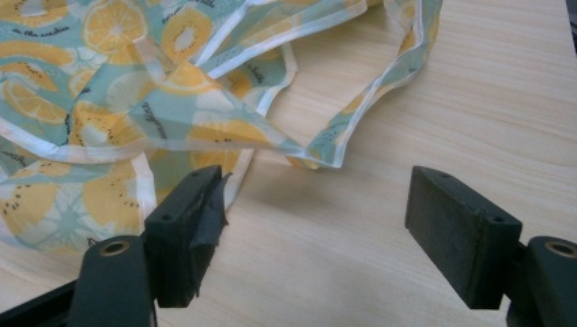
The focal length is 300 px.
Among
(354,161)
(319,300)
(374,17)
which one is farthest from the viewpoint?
(374,17)

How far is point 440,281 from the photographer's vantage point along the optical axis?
0.451 ft

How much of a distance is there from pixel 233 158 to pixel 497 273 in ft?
0.45

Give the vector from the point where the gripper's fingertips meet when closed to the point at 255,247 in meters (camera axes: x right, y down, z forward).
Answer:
(-0.025, 0.036, 0.037)

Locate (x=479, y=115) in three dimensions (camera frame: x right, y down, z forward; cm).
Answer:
(12.4, -3.1, 19.1)

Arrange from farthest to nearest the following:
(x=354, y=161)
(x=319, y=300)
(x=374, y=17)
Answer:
(x=374, y=17)
(x=354, y=161)
(x=319, y=300)

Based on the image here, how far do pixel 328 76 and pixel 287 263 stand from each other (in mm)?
136

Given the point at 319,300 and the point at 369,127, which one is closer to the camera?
the point at 319,300

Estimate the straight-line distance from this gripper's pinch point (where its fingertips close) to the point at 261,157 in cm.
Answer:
7.2

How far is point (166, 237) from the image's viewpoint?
0.07 meters

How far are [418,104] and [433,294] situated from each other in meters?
0.12

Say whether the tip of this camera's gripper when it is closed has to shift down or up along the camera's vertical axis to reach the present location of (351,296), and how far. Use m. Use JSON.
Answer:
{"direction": "down", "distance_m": 0.055}

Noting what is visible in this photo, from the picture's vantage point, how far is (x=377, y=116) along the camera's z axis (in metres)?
0.19

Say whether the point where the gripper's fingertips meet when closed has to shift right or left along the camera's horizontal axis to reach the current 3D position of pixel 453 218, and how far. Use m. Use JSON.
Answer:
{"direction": "right", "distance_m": 0.034}

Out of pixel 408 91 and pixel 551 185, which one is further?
pixel 408 91

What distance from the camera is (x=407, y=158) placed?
17.5 cm

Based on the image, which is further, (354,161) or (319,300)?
(354,161)

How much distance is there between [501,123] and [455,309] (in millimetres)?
123

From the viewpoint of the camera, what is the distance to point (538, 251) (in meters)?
0.06

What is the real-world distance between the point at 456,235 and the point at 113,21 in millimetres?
257

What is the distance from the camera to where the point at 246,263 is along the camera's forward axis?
14.6cm

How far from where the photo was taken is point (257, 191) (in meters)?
0.17

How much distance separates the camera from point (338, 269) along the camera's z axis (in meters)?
0.14

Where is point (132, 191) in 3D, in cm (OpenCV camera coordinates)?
(-7.4, 1.3, 14.1)

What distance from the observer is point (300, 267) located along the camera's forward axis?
0.14m

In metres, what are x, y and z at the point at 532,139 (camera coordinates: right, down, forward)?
(0.149, -0.014, 0.179)

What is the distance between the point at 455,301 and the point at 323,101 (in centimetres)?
13.6
